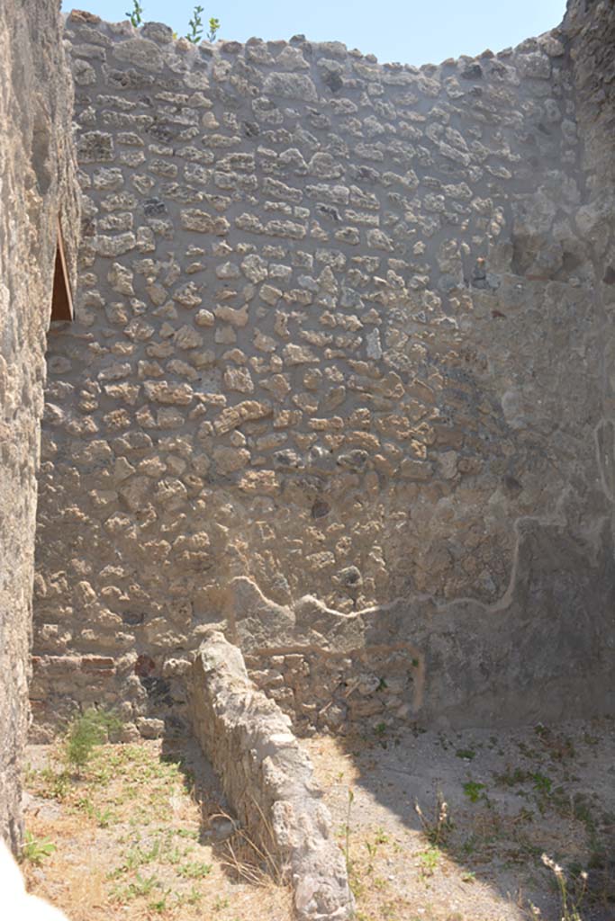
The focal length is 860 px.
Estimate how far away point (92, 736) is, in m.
4.44
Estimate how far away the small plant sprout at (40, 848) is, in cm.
322.7
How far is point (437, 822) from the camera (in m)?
3.92
